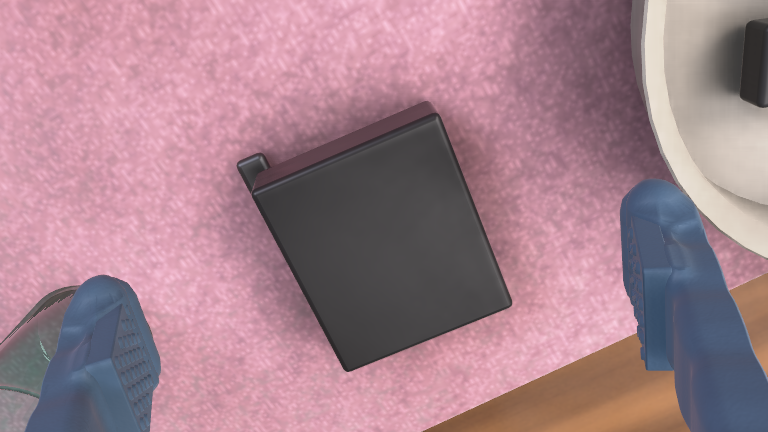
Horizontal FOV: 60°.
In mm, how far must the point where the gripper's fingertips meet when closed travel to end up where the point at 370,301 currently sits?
34

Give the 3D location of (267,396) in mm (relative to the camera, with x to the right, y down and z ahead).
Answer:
(-44, 68, 250)

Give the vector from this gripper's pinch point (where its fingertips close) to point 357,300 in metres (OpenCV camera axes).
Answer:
(-0.007, 0.010, 0.031)

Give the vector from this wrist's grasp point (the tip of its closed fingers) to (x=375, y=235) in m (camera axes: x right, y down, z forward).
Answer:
(-0.002, -0.011, 0.024)

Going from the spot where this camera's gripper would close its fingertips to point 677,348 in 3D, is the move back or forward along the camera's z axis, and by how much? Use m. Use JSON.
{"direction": "back", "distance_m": 0.056}

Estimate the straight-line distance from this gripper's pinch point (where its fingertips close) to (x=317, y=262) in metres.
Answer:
0.03

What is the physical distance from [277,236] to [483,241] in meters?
0.06

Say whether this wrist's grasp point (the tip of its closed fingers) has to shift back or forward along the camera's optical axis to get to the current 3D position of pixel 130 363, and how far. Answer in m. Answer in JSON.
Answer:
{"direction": "back", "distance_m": 0.022}

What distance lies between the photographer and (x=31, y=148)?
0.691 ft

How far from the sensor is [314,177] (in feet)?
0.63

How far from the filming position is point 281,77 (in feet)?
0.67

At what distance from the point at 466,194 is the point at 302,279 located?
0.06 metres

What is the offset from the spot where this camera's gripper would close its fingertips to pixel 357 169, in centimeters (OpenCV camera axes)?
(-0.7, -3.1, 1.6)

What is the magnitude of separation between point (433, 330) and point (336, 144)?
2.66 inches

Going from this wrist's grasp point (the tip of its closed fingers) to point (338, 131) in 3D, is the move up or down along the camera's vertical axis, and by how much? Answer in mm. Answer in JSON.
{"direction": "up", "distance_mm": 44}

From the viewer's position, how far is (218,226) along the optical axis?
0.729 ft

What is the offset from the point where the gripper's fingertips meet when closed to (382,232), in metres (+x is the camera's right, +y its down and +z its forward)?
(0.001, -0.012, 0.024)

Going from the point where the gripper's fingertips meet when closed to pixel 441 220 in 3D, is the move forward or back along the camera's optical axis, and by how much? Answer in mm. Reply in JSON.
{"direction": "forward", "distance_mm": 24}

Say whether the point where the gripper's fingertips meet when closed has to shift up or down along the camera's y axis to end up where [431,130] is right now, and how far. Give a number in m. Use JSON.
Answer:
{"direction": "up", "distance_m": 0.042}

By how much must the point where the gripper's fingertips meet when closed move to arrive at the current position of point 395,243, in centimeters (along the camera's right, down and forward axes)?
(0.5, -0.9, 2.5)
